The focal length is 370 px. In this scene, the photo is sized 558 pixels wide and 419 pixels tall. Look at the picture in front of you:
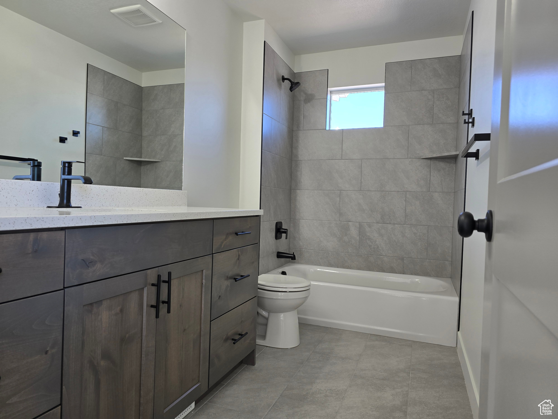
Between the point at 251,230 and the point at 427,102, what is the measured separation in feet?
7.56

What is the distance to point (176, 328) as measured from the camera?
146cm

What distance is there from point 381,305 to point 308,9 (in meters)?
2.42

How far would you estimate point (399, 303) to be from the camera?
2842 mm

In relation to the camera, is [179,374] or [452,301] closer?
[179,374]

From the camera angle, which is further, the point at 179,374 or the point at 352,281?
the point at 352,281

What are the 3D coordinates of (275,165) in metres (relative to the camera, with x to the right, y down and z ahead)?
(-0.03, -0.41, 3.46)

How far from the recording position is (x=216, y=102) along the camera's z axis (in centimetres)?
286

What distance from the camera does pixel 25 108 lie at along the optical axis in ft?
4.73

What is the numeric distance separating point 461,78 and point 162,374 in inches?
124

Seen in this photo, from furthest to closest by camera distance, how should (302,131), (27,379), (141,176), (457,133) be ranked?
1. (302,131)
2. (457,133)
3. (141,176)
4. (27,379)

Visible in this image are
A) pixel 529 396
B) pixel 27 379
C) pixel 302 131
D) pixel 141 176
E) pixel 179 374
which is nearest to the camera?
pixel 529 396

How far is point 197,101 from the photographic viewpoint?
8.50 ft

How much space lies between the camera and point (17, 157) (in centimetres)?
142

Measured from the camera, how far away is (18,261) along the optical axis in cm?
88

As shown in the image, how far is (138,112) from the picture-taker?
6.71ft

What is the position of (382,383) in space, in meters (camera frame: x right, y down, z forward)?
(0.59, 0.99, 2.09)

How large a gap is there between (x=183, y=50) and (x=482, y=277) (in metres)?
2.19

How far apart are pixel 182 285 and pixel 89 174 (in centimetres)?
72

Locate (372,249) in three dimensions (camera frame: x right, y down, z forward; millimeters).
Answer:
(921, 397, 3623)

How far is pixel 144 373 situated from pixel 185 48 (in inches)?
78.4

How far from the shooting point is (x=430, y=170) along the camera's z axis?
3.42 meters
